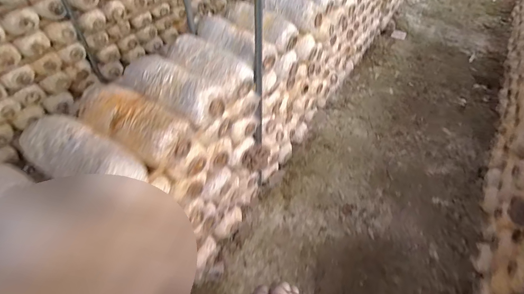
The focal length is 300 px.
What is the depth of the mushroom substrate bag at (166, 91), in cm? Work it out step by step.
Endpoints: (130, 63), (220, 115)
Real size: about 31.5 cm
Size in pixels = sqrt((220 - 130)^2 + (115 - 63)^2) = 104 px
Distance = focal length * real size / size in pixels = 300 * 31.5 / 104 = 90.9 cm
